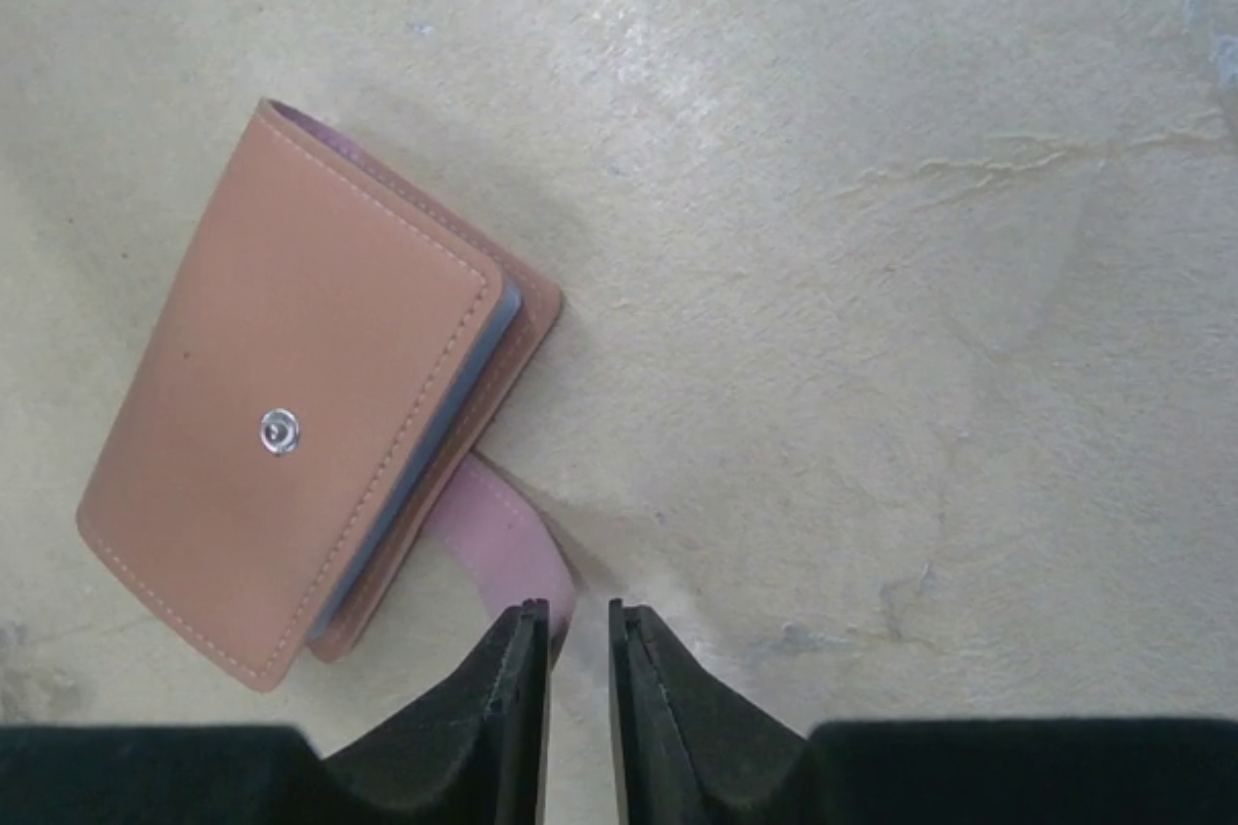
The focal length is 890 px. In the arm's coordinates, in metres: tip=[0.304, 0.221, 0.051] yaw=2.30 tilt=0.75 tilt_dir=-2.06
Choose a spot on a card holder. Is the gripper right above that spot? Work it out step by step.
Card holder: pixel (350, 329)
Where the gripper would land: (642, 532)
Gap right in the image ≈ -0.051 m
Gap up in the image ≈ 0.042 m
Image right, in the arm's axes = (cos(yaw), sin(yaw)) = (cos(2.30), sin(2.30)) = (-0.666, 0.746)
Image up, in the arm's axes = (-sin(yaw), cos(yaw)) = (-0.746, -0.666)
Move = gap right × image right + gap up × image up = -0.051 × (-0.666, 0.746) + 0.042 × (-0.746, -0.666) = (0.003, -0.066) m
New position = tip + move = (0.304, 0.221) + (0.003, -0.066) = (0.307, 0.155) m
Length of the move = √(0.003² + (-0.066)²) = 0.066 m
Lined up (within 0.02 m)? 0.066 ≥ 0.02, so no
